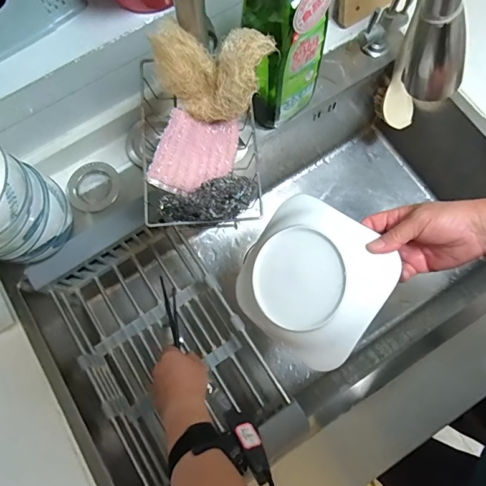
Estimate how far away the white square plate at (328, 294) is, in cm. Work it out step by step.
Edge pixels: (357, 221), (275, 341)
Real span ≈ 16.8 cm
Span in the image = √((357 − 275)² + (341 − 221)²) = 145 px
Focal length ≈ 410 px
Depth = focal length × real span ÷ span in the image = 410 × 16.8 ÷ 145 = 47.5 cm
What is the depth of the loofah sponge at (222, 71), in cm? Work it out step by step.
Edge pixels: (151, 48), (277, 48)
Real span ≈ 11.7 cm
Span in the image = 277 − 151 = 126 px
Depth = focal length × real span ÷ span in the image = 410 × 11.7 ÷ 126 = 38.1 cm
